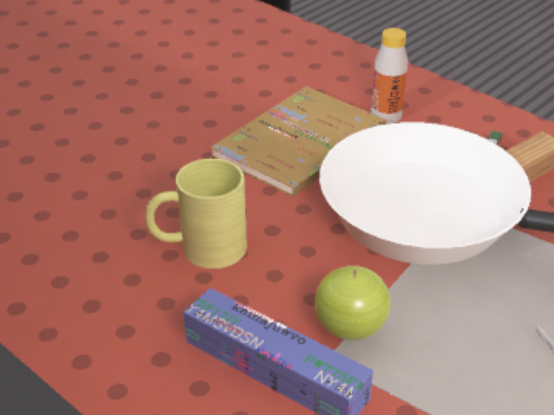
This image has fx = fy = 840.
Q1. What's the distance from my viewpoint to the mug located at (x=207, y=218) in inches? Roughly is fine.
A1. 34

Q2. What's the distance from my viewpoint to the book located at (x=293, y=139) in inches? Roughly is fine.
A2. 43

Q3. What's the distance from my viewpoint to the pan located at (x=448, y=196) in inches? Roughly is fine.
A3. 39

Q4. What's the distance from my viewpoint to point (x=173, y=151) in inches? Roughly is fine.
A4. 43

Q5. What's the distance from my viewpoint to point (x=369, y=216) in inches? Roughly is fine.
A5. 38

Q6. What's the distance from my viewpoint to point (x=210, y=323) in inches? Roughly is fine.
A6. 31

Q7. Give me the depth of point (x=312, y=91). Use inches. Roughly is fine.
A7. 46

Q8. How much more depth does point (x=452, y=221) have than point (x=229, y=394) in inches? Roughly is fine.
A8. 8

